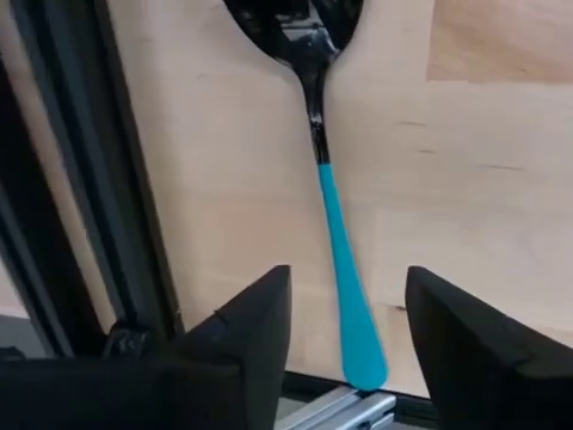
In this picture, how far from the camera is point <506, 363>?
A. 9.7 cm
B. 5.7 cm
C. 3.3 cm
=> B
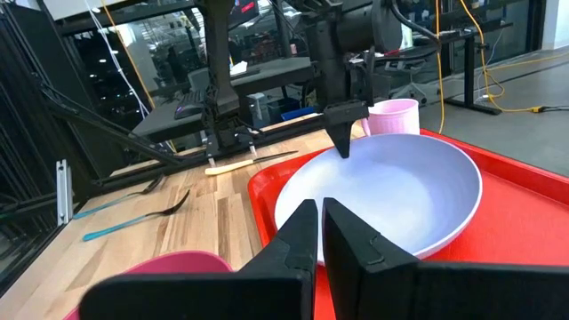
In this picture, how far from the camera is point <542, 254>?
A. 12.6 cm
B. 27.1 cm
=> B
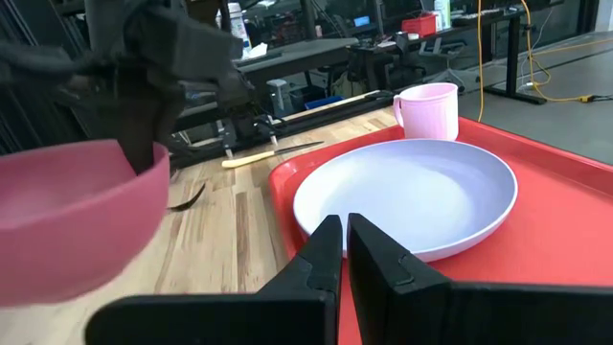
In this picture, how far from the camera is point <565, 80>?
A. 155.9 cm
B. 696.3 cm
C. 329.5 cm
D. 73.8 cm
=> C
